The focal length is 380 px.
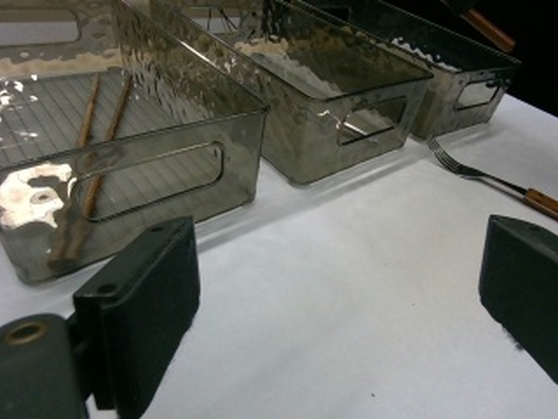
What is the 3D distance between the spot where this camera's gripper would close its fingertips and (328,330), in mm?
114

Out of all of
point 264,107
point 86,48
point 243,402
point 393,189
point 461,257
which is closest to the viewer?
point 243,402

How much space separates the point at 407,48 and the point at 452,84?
20.1 cm

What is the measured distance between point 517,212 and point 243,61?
269 millimetres

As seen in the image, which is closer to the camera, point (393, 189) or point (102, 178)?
point (102, 178)

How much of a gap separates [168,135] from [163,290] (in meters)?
0.140

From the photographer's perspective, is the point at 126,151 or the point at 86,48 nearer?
the point at 126,151

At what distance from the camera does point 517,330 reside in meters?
0.081

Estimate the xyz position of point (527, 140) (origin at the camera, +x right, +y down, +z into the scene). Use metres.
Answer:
(0.307, -0.085, 0.441)

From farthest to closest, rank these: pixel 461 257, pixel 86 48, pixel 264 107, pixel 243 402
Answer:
pixel 86 48
pixel 461 257
pixel 264 107
pixel 243 402

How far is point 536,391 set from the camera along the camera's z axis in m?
0.193

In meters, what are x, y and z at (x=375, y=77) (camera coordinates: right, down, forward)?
(0.100, -0.136, 0.383)

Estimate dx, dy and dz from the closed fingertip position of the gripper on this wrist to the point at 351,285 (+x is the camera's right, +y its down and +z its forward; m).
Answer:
(0.027, 0.040, 0.124)

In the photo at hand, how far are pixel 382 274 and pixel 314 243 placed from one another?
0.050 metres

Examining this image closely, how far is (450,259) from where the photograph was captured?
26.4 cm

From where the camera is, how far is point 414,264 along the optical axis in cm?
25.6

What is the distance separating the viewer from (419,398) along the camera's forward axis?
0.604ft

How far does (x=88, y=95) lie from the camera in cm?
37.3

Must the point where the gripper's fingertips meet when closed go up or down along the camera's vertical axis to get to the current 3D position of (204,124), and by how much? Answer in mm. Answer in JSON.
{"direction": "up", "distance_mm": 54}

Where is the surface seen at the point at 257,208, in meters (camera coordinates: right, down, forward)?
(-0.015, -0.001, 0.282)

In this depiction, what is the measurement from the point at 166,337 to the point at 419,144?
1.213 ft

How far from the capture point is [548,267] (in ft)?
0.233

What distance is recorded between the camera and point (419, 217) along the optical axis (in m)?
0.298

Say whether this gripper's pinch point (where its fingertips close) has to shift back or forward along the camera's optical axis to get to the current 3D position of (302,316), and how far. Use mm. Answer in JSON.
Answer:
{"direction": "forward", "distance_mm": 102}

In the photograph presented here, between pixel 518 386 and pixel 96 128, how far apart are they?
353 mm

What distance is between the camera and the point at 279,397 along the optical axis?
17.9cm

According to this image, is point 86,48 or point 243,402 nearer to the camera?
point 243,402
